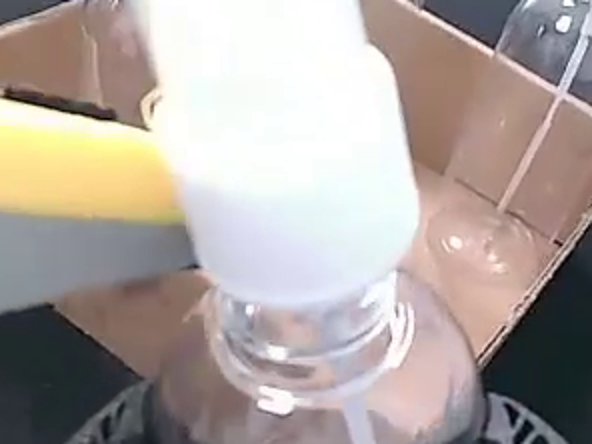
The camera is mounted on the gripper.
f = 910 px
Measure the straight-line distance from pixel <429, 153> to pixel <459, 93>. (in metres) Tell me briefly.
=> Going straight from pixel <429, 153> to pixel <459, 93> covers 0.026 m.
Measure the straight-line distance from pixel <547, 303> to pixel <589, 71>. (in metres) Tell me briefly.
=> Going straight from pixel <547, 303> to pixel <589, 71> covers 0.080 m.
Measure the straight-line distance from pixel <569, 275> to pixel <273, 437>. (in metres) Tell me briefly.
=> Going straight from pixel <569, 275> to pixel <273, 437> covers 0.219 m.
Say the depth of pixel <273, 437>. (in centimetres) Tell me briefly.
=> Along the camera's viewing axis, pixel <273, 437> is 10.0 cm out.
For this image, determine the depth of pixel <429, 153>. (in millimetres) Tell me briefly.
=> The depth of pixel <429, 153> is 323 mm.
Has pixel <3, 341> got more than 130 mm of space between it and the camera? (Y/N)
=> Y
